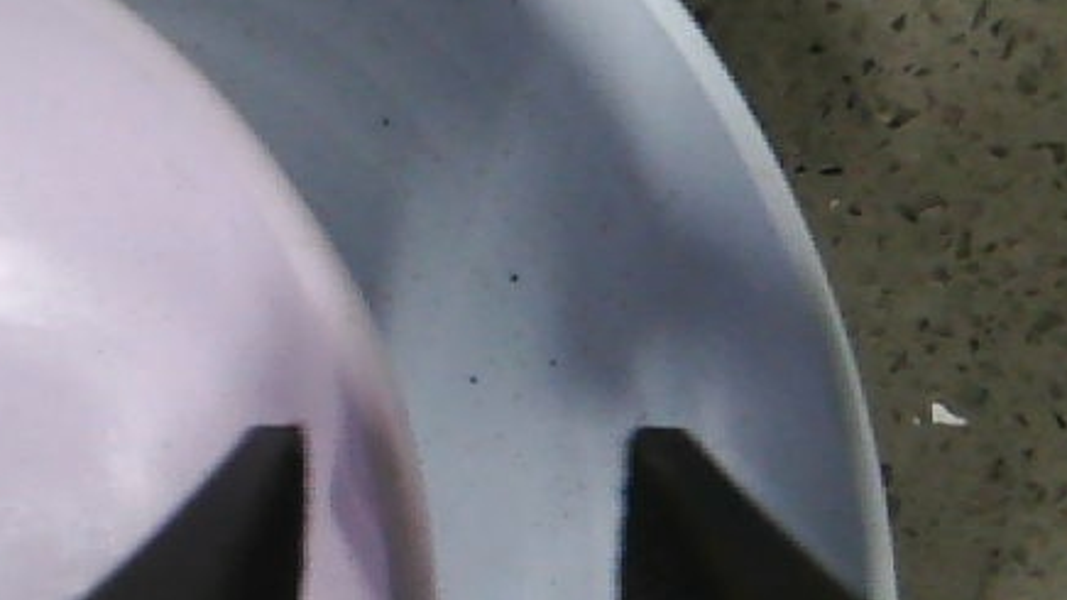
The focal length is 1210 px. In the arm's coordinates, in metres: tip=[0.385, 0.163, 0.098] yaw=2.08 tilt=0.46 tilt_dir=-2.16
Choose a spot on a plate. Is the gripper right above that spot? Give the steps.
Plate: pixel (537, 172)
Going straight down, the gripper lands at: (471, 513)
Offset right in the picture: about 0.003 m
Offset up in the picture: about 0.036 m
Picture right, in the arm's axes = (cos(yaw), sin(yaw)) = (cos(2.08), sin(2.08)) = (-0.487, 0.873)
Picture up, in the arm's axes = (-sin(yaw), cos(yaw)) = (-0.873, -0.487)
Move = offset right * picture right + offset up * picture up = 0.003 * (-0.487, 0.873) + 0.036 * (-0.873, -0.487) = (-0.033, -0.015) m
Target = tip + move = (0.385, 0.163) + (-0.033, -0.015) = (0.352, 0.148) m
Distance to move = sqrt((-0.033)^2 + (-0.015)^2) = 0.036 m
Lined up (within 0.02 m)? 0.036 >= 0.02, so no
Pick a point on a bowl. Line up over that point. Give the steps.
Bowl: pixel (6, 275)
Going straight down, the gripper lands at: (471, 513)
Offset right in the picture: about -0.064 m
Offset up in the picture: about 0.023 m
Picture right, in the arm's axes = (cos(yaw), sin(yaw)) = (cos(2.08), sin(2.08)) = (-0.487, 0.873)
Picture up, in the arm's axes = (-sin(yaw), cos(yaw)) = (-0.873, -0.487)
Move = offset right * picture right + offset up * picture up = -0.064 * (-0.487, 0.873) + 0.023 * (-0.873, -0.487) = (0.011, -0.067) m
Target = tip + move = (0.385, 0.163) + (0.011, -0.067) = (0.396, 0.096) m
Distance to move = sqrt(0.011^2 + (-0.067)^2) = 0.068 m
Lined up already (within 0.02 m)? 0.068 >= 0.02, so no
